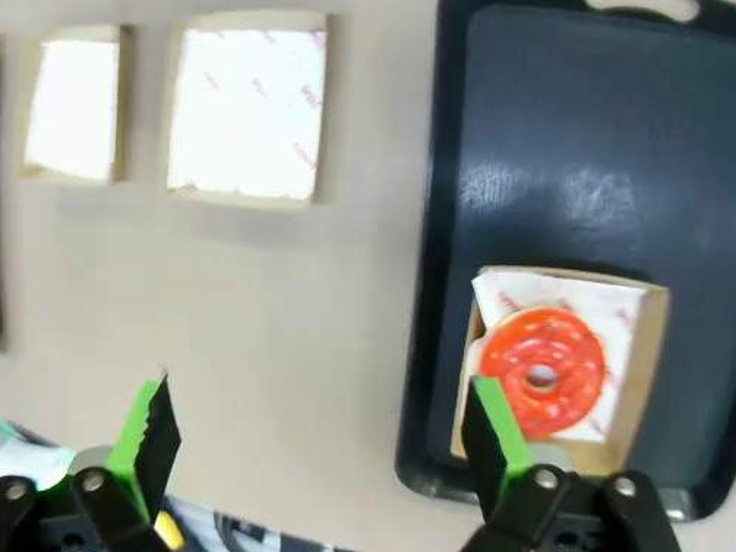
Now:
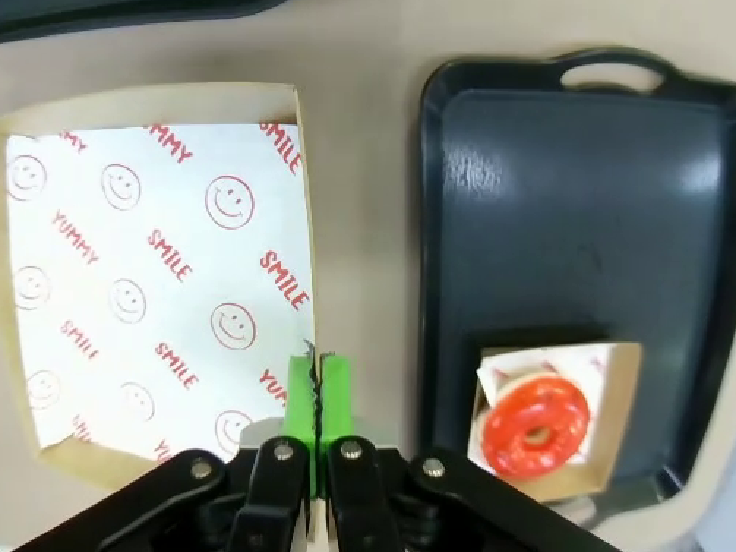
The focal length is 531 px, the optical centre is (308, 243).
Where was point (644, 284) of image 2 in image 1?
[684, 235]
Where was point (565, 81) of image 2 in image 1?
[589, 0]
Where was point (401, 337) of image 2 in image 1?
[414, 248]
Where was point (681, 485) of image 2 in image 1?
[715, 505]
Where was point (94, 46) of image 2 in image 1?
out of view
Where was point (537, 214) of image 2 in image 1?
[560, 133]
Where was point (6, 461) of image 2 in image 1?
[49, 334]
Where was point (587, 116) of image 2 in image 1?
[616, 40]
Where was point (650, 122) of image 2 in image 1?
[688, 55]
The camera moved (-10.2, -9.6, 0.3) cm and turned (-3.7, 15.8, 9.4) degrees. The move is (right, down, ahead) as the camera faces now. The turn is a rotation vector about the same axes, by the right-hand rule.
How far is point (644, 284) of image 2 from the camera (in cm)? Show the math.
Same point in image 1: (684, 235)
Lens distortion: too large to triangulate
Depth by eye ≈ 36.3 cm
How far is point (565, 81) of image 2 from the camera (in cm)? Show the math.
Same point in image 1: (589, 0)
Lens distortion: too large to triangulate
Depth by eye ≈ 32.5 cm
